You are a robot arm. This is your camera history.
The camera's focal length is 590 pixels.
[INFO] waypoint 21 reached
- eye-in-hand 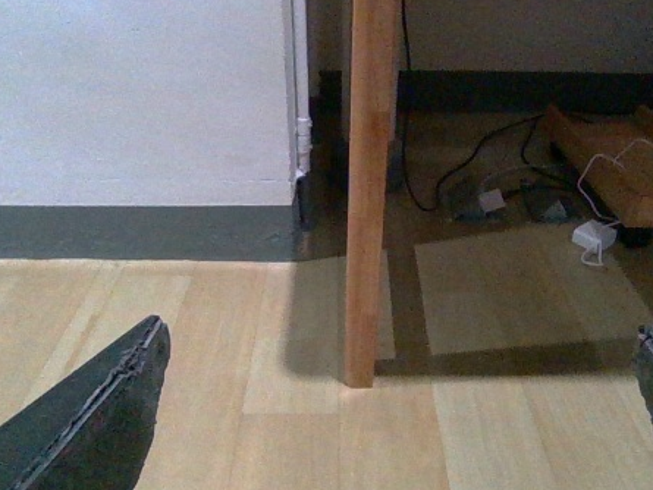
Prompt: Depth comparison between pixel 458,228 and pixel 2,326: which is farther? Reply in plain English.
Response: Pixel 458,228, it's more distant.

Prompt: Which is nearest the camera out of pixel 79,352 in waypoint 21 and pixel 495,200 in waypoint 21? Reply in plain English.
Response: pixel 79,352 in waypoint 21

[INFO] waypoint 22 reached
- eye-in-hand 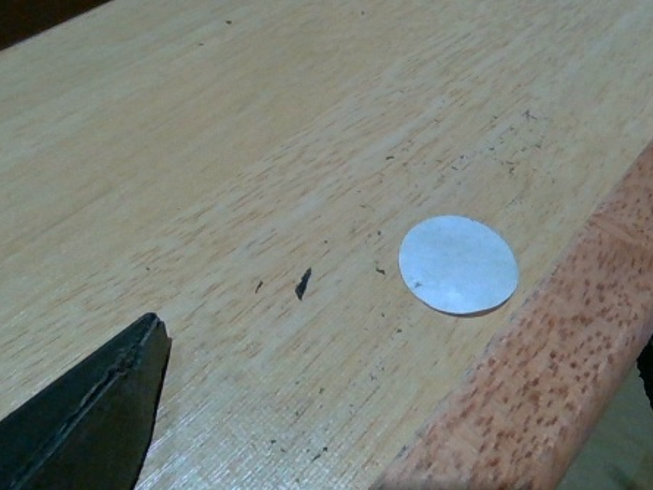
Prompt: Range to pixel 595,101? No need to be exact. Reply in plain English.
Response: Looks like 15 cm.

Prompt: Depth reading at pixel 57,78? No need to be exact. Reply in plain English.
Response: Around 15 cm.

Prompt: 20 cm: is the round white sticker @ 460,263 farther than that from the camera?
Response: No.

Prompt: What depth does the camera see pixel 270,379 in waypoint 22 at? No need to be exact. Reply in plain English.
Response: About 10 cm from the camera.

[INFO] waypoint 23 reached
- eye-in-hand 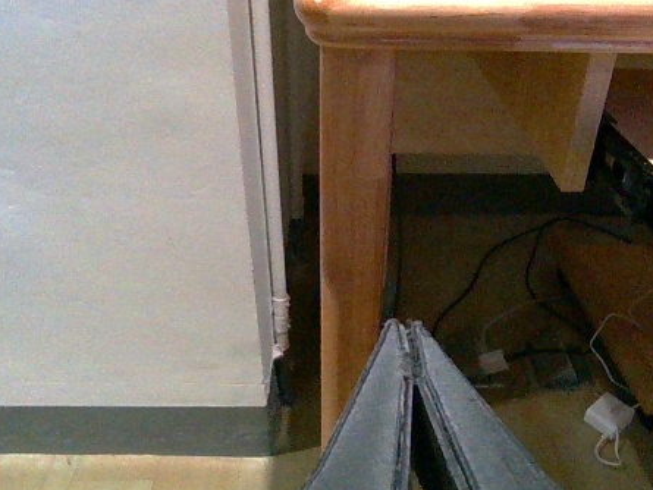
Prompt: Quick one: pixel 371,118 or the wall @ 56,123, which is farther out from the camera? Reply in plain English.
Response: The wall @ 56,123, I'd say.

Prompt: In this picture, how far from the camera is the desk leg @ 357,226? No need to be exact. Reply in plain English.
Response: Approximately 33 cm.

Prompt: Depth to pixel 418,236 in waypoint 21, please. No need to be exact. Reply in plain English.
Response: 108 cm.

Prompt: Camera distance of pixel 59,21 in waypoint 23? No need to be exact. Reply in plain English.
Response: 56 cm.

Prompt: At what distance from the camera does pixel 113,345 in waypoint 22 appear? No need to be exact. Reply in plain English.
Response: Roughly 9 cm.

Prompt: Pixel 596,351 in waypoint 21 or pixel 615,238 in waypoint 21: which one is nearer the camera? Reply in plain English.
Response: Pixel 596,351 in waypoint 21 sits closer.

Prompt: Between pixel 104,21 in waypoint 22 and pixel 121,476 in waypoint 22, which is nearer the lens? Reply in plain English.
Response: That would be pixel 121,476 in waypoint 22.

